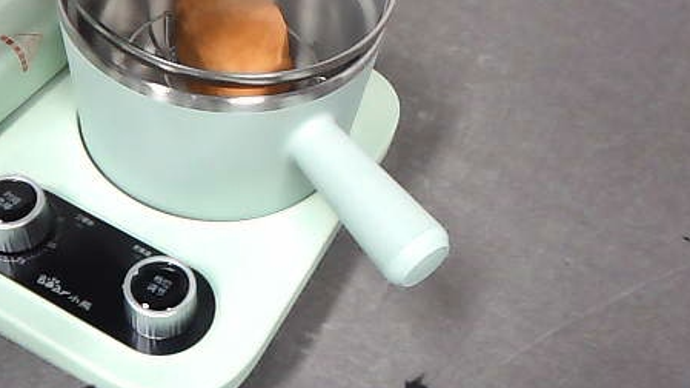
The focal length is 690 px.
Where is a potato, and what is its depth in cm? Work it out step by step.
Position in the image: (229, 22)
Edge pixels: (176, 22), (284, 17)
Apparent span = sqrt((284 - 176)^2 + (22 - 17)^2) = 108 px
Physical span: about 5.2 cm
Distance from the camera = focal length * physical span / apparent span = 690 * 5.2 / 108 = 33.2 cm
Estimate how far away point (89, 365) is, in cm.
30.7
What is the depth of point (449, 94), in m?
0.514
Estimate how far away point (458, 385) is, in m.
0.379
